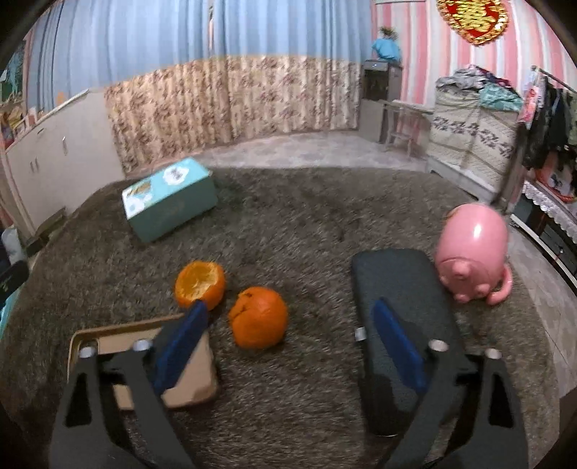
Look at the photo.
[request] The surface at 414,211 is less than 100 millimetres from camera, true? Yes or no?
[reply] no
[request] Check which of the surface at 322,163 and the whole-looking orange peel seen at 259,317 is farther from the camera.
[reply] the surface at 322,163
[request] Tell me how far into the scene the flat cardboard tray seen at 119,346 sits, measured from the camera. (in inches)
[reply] 5.1 inches
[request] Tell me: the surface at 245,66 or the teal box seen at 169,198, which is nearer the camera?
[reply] the teal box seen at 169,198
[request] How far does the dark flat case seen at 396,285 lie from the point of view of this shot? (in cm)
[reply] 16.1 centimetres
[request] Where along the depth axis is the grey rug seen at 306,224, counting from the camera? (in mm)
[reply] 238 millimetres
